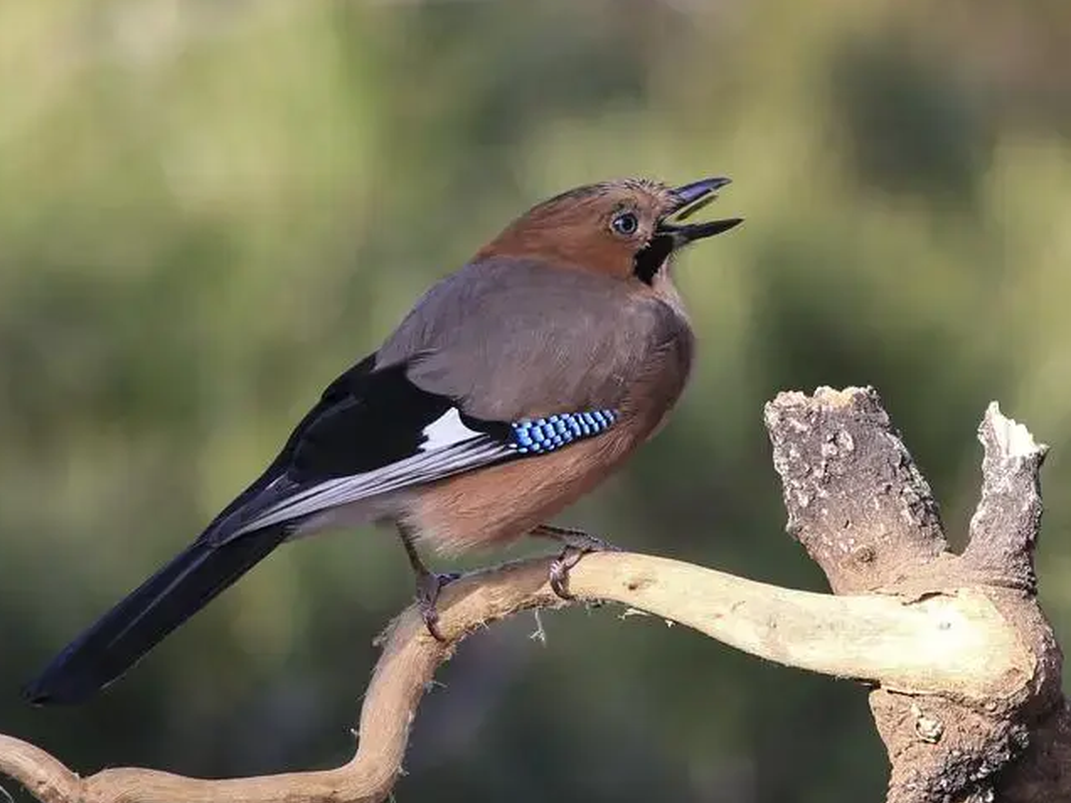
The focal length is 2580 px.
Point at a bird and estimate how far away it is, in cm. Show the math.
Location: (457, 414)
Edges: (32, 702), (735, 218)
Size in pixels = √((735 - 32)² + (702 - 218)²) = 854 px
Physical size ≈ 32.0 cm
Distance from the camera = focal length × physical size / size in pixels = 2580 × 32.0 / 854 = 96.7 cm
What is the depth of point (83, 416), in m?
1.28
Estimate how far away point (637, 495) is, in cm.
127.7
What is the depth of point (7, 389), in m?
1.28
